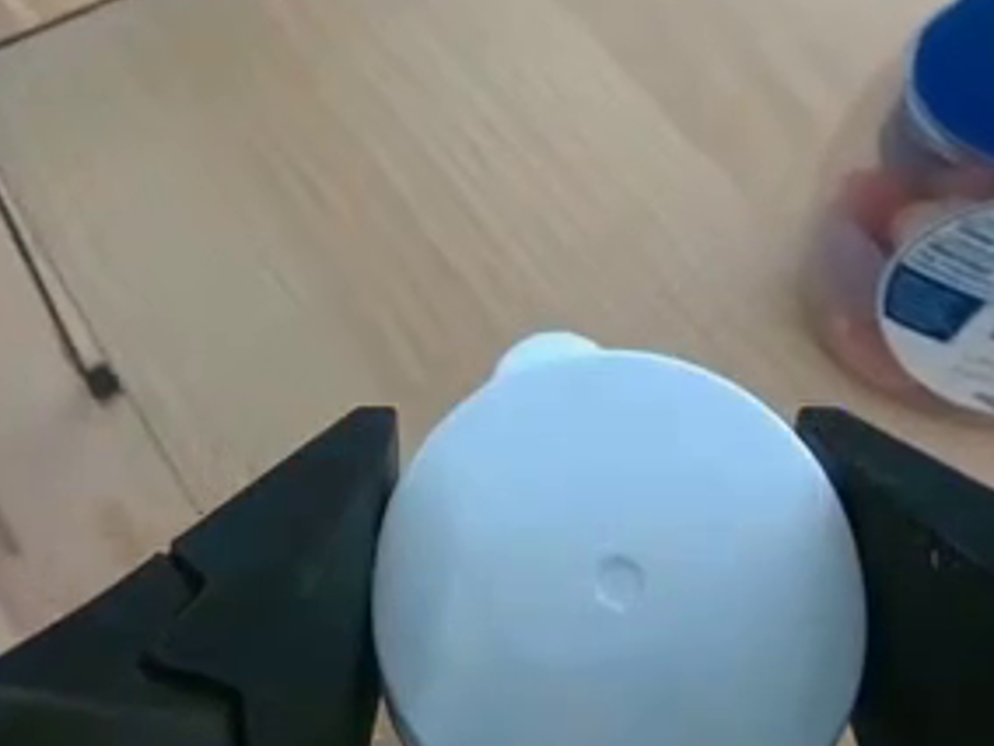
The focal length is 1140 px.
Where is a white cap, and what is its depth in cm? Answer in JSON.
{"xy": [617, 583], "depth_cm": 8.6}
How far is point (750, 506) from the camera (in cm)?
8.9
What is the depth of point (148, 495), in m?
0.329
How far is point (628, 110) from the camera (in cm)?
23.0
